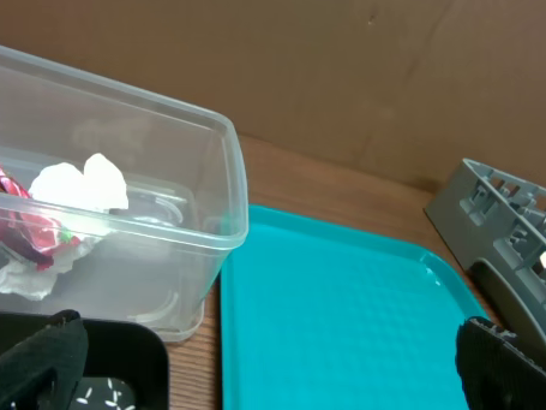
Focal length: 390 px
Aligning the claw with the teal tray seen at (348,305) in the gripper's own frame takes 73 mm right and 189 mm down.
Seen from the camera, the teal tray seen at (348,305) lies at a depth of 376 mm.
